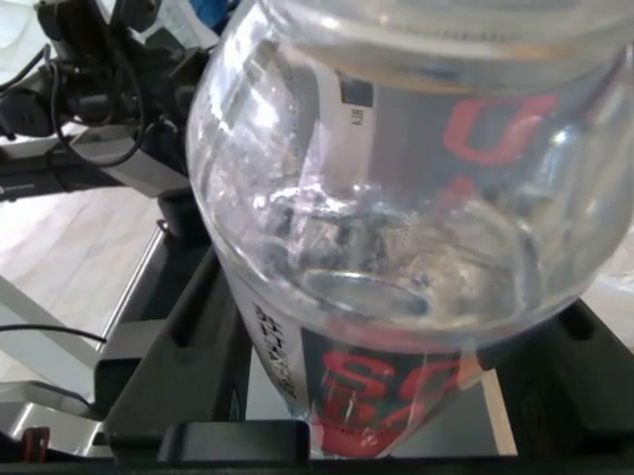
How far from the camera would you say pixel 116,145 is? approximately 18.7 inches
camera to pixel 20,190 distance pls approximately 20.4 inches
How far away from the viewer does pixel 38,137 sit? approximately 19.1 inches
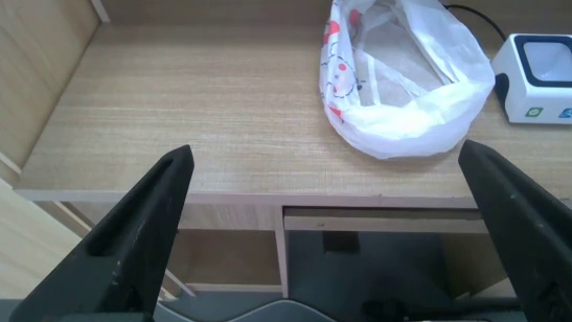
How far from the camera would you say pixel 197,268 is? approximately 37.1 inches
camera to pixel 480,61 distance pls approximately 18.8 inches
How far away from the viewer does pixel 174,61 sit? approximately 21.2 inches
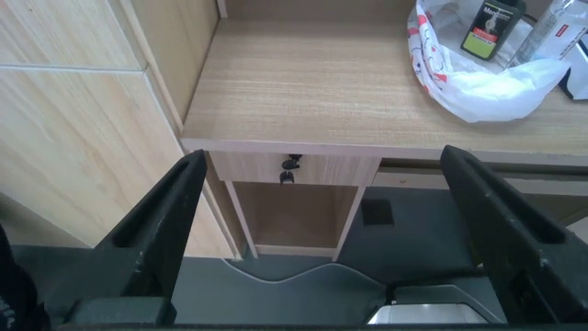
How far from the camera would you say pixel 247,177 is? approximately 22.3 inches
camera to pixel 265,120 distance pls approximately 18.6 inches
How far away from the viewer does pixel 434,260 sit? approximately 42.6 inches
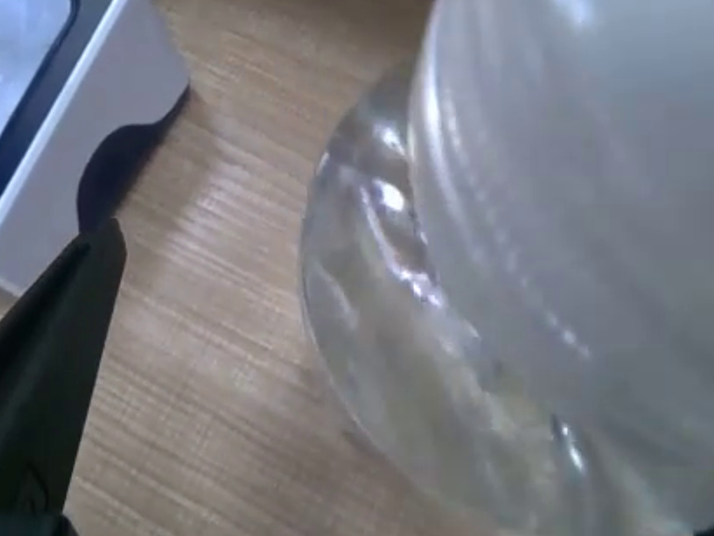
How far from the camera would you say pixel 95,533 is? approximately 7.2 inches
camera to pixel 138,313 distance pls approximately 8.0 inches
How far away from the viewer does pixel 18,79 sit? approximately 6.3 inches
